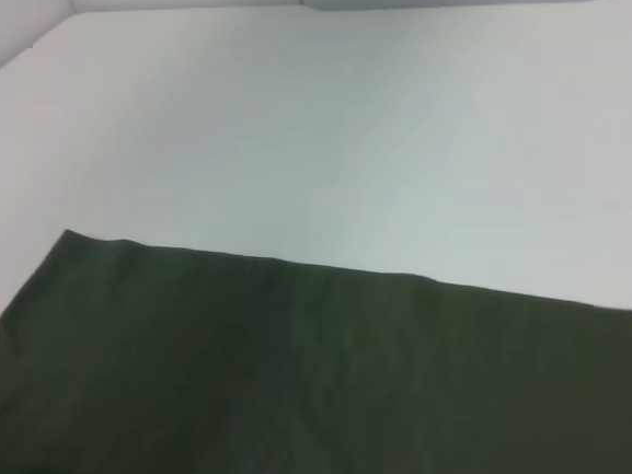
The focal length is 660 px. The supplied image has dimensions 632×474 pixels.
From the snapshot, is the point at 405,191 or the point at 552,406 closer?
the point at 552,406

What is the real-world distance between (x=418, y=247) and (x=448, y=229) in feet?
0.100

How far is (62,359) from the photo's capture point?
0.488 m

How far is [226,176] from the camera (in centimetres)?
65.0

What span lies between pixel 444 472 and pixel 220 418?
14.4cm

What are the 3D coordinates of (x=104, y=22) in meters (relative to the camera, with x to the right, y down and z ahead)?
(-0.329, -0.335, 1.049)

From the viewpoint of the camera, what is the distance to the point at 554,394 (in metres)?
0.393

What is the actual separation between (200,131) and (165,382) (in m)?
0.347

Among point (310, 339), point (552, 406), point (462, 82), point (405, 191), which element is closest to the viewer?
point (552, 406)

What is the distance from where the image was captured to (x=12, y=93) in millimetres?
914

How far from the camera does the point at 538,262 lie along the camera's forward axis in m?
0.480

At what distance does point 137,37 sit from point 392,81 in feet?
1.446

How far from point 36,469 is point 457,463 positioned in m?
0.258

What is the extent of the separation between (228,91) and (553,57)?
1.191 feet

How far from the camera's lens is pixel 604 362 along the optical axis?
1.321ft

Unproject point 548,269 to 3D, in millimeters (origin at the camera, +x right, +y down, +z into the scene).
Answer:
(165, 23, 472)

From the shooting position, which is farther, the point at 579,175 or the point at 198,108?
the point at 198,108

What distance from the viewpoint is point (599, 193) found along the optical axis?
0.522m

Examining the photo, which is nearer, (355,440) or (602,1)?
(355,440)

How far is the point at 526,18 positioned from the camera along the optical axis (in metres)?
0.774

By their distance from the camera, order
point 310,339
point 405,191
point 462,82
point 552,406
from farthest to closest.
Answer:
point 462,82, point 405,191, point 310,339, point 552,406

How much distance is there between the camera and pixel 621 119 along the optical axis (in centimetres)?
58.7

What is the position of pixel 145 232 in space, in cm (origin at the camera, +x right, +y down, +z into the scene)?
(-15.5, -0.4, 60.6)
